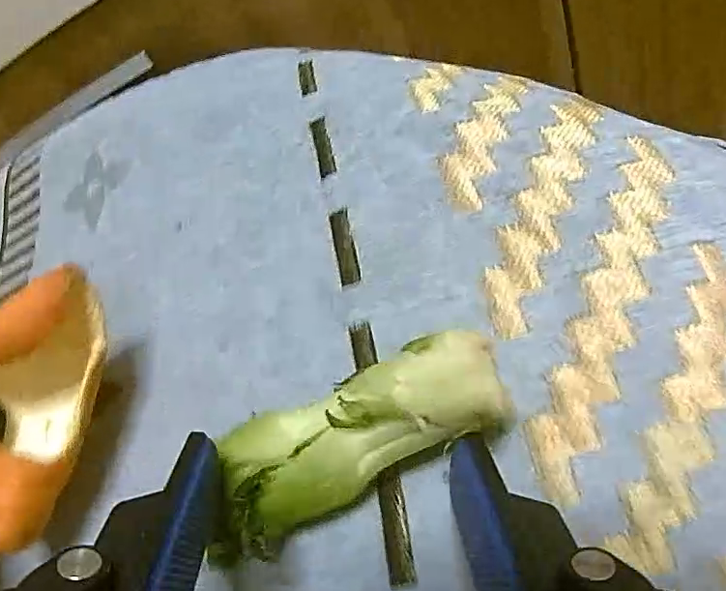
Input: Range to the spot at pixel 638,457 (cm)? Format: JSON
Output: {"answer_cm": 11.2}
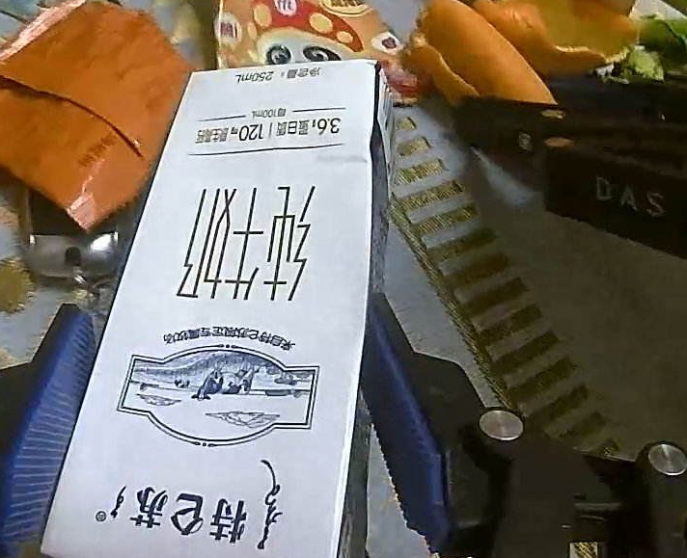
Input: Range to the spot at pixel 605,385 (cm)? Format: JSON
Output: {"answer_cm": 18.5}
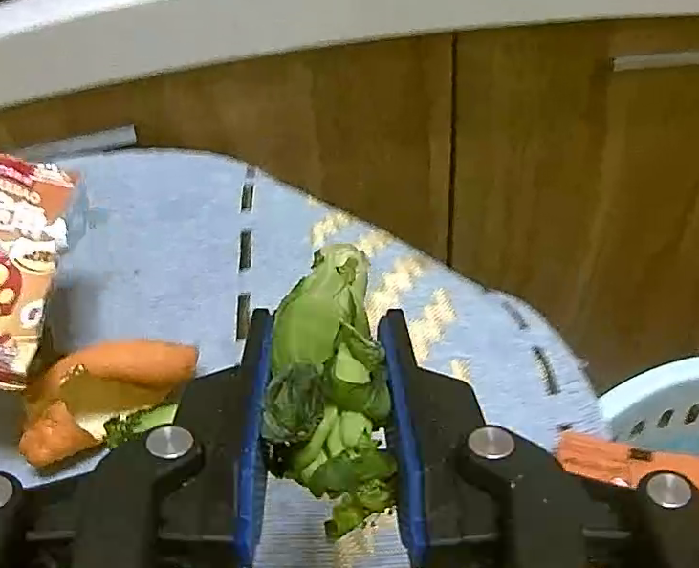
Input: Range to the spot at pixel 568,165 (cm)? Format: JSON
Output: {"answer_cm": 47.5}
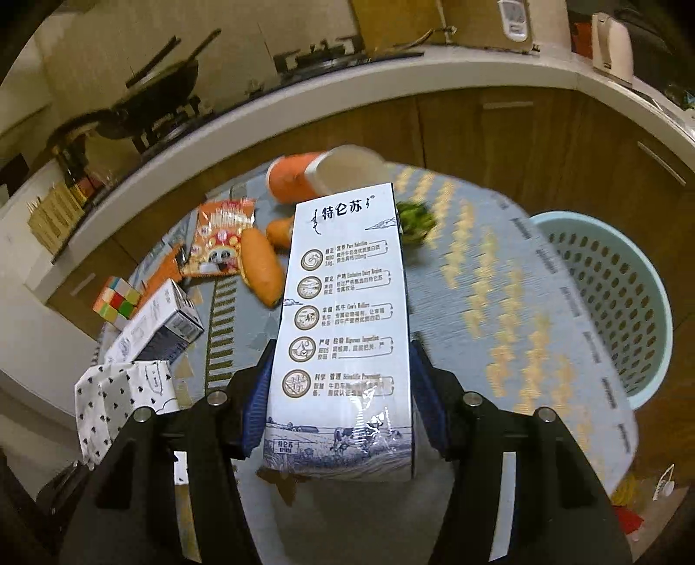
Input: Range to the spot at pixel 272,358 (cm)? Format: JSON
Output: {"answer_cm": 10.2}
